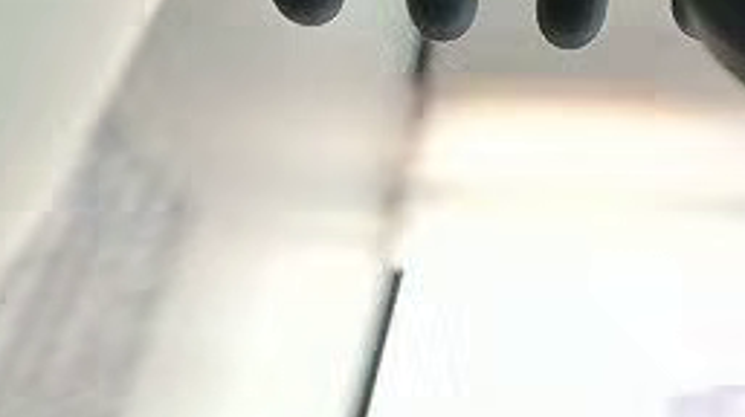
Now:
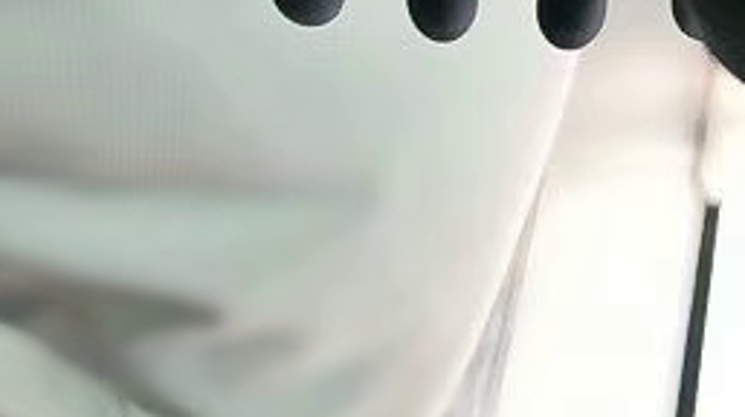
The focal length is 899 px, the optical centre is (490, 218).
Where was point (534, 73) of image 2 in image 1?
out of view
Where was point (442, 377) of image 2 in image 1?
out of view
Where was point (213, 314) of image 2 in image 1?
out of view
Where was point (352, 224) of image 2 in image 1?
out of view
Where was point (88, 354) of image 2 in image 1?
out of view
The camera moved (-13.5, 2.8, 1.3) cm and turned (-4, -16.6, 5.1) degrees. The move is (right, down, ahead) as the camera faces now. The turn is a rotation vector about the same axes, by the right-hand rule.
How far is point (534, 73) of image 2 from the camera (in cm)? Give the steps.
Match in image 1: out of view, so can't triangulate
Depth ≈ 48.5 cm
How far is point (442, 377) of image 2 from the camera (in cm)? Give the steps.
Match in image 1: out of view, so can't triangulate
Depth ≈ 52.0 cm
